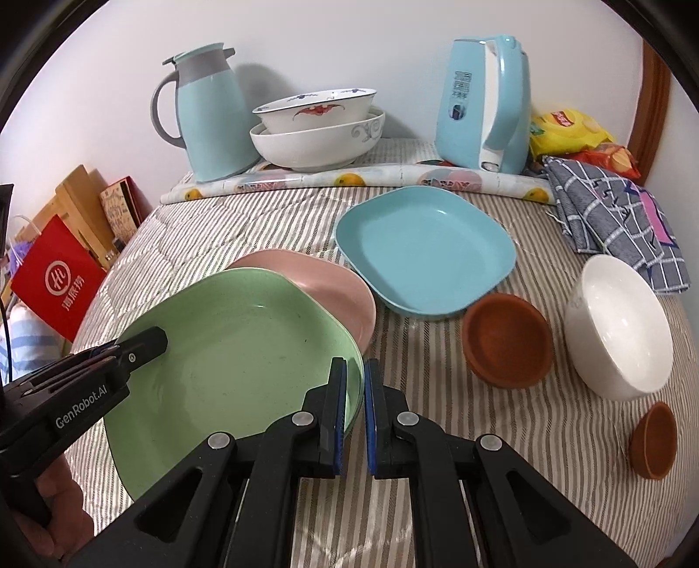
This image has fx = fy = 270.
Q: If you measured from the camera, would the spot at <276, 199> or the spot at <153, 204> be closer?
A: spot at <276, 199>
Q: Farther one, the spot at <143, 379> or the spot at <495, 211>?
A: spot at <495, 211>
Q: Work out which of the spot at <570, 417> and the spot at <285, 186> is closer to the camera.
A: spot at <570, 417>
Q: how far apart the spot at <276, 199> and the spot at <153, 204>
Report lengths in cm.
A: 55.4
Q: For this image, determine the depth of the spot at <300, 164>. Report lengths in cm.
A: 30.7
